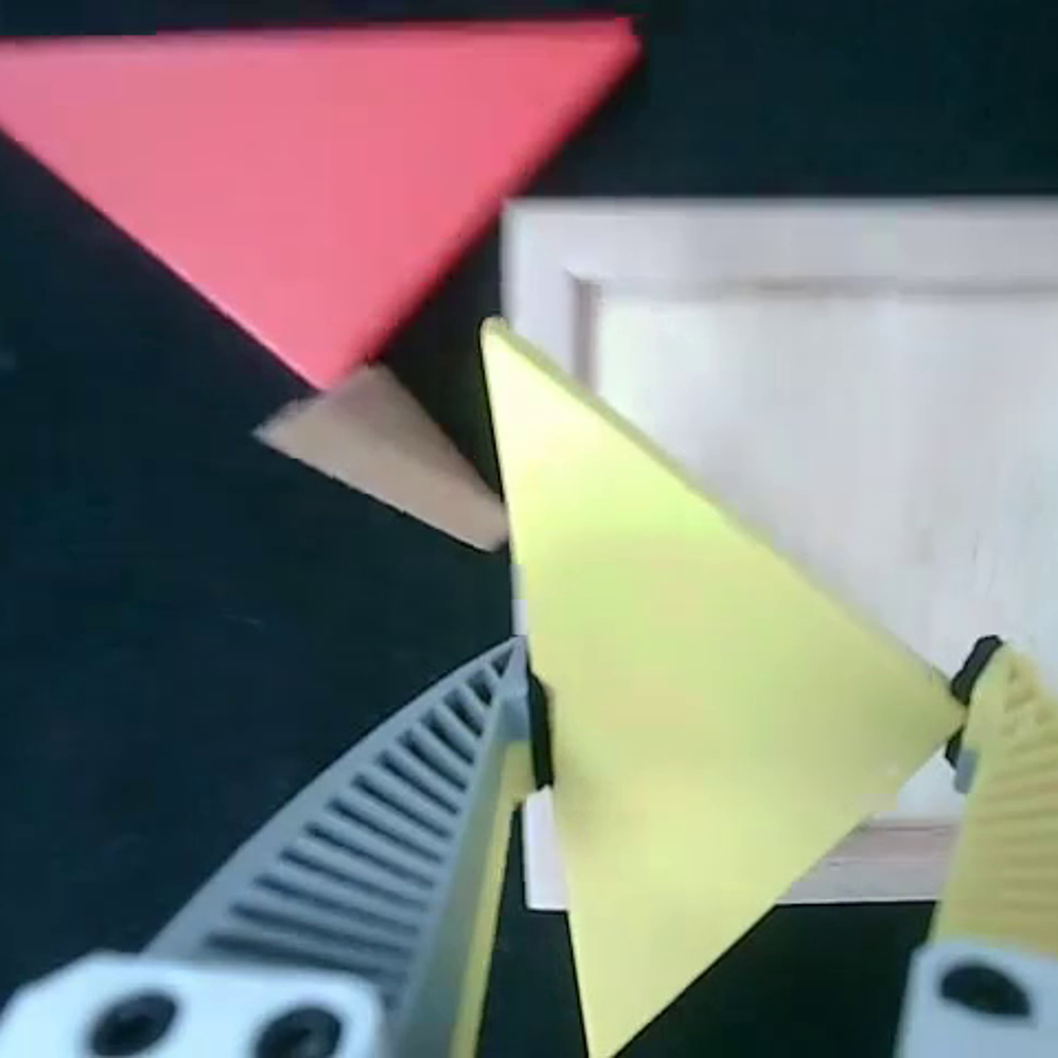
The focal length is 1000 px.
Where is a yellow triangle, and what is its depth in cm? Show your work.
Position in the image: (735, 717)
Edge pixels: (549, 688), (887, 637)
Size in the image = √((887 - 549)² + (688 - 637)²) = 342 px
Real size ≈ 3.9 cm
Depth = focal length × real size / size in the image = 1000 × 3.9 / 342 = 11.4 cm
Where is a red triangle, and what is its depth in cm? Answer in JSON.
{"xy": [309, 170], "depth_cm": 14.2}
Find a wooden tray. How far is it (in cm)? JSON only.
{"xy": [1006, 417], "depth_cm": 15.9}
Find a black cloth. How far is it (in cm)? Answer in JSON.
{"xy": [181, 618], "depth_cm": 16.4}
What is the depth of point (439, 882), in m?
0.087
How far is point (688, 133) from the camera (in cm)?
14.7
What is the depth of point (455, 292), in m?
0.152
